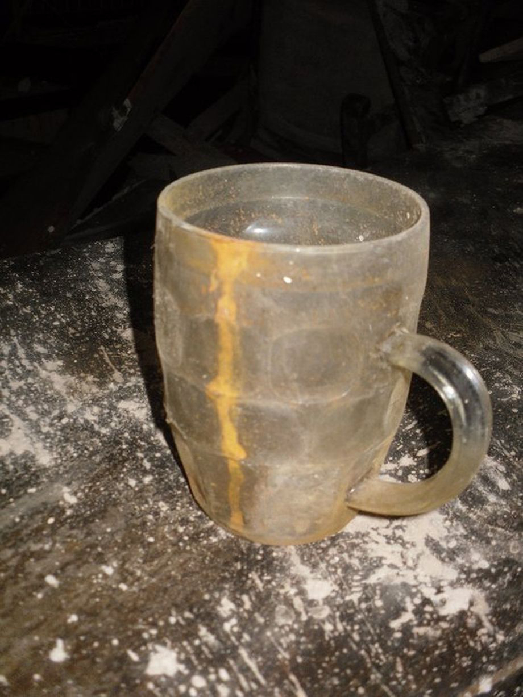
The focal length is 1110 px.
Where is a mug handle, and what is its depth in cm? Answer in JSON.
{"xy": [461, 419], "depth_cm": 37.2}
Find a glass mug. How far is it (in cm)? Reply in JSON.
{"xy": [302, 347], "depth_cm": 36.7}
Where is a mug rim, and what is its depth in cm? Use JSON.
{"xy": [291, 246], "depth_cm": 35.9}
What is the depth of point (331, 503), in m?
0.409
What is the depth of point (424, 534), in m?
0.438
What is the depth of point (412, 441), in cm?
48.9
